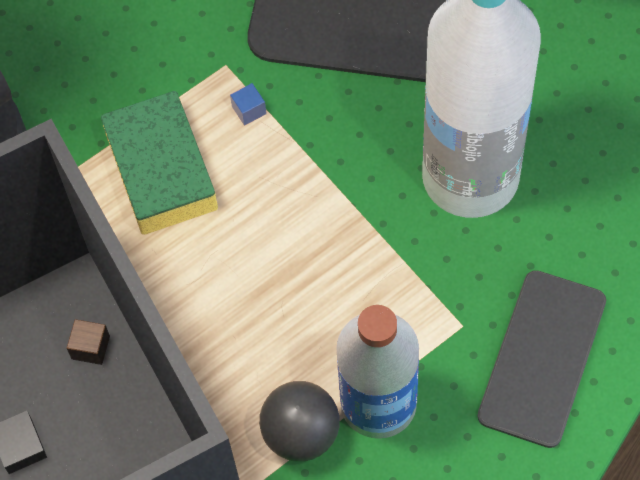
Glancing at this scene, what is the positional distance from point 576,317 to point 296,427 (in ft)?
0.888

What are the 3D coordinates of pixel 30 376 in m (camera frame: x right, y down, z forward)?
(-0.250, 0.118, 1.457)

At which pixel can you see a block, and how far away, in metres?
(248, 104), 1.541 metres

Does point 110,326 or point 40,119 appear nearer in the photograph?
point 110,326

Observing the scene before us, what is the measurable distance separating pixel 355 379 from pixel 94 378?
0.262m

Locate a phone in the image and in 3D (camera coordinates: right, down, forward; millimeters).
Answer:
(542,359), at (190, 102, 1442)

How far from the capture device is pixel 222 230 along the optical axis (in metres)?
1.514

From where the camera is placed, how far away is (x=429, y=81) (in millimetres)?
1356

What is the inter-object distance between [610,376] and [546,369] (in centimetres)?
5.6

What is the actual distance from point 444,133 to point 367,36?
0.225 metres

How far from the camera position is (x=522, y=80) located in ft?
4.318

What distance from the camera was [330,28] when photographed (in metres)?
1.589

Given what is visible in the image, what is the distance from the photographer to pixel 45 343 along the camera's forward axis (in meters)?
1.470

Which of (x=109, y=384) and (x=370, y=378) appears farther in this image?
(x=109, y=384)

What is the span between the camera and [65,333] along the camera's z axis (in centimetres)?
147.3

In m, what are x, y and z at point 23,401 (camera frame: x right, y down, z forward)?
(-0.254, 0.138, 1.448)

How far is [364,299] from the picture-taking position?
1.480 m

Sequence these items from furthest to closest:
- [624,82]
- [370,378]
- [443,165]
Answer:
[624,82]
[443,165]
[370,378]

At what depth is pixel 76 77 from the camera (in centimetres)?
158.8
